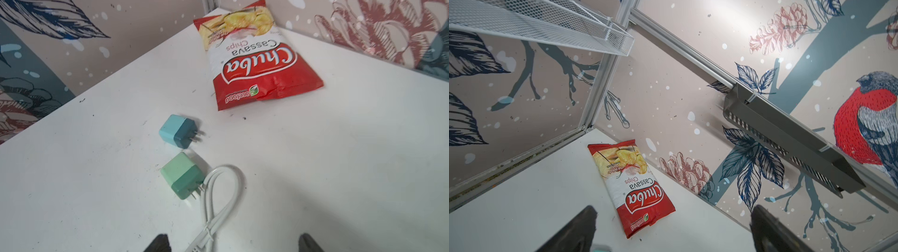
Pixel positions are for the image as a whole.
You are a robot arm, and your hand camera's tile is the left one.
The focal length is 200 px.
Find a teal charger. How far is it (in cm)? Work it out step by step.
Position in the image: (178, 132)
Edge pixels: (164, 123), (194, 138)
Span in the image = √((194 − 164)² + (138 − 123)²) = 34 px
Real span ≈ 5.1 cm
Distance = focal length × real span / span in the image = 200 × 5.1 / 34 = 30.0 cm
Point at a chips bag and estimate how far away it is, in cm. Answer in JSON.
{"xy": [257, 56], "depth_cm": 35.8}
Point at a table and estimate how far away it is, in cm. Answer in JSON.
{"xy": [382, 155], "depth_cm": 27.1}
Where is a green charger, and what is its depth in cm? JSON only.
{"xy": [181, 179], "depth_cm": 25.5}
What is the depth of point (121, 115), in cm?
37.4
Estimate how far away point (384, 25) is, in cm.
38.3
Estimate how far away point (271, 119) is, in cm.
32.8
